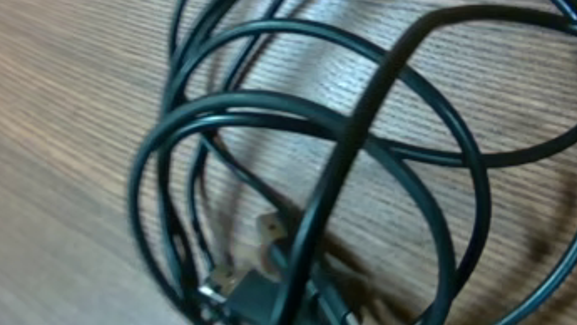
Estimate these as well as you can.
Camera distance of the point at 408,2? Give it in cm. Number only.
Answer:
16.4
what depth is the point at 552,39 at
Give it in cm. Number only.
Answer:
14.2
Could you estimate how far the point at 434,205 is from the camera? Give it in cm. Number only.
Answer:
12.6
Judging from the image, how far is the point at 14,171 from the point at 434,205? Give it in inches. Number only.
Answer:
8.5
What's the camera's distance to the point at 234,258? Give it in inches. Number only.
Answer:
7.4
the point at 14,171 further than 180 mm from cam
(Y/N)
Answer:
Y
